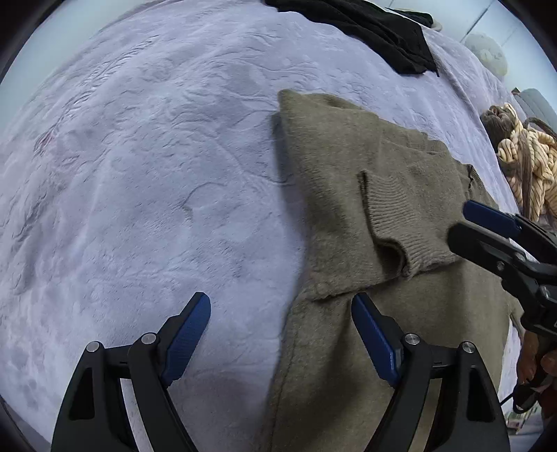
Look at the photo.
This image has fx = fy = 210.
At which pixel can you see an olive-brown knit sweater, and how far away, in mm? (348, 181), 134 millimetres
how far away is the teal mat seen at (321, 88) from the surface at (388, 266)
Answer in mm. No teal mat visible.
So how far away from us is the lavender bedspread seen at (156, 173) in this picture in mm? 128 millimetres.
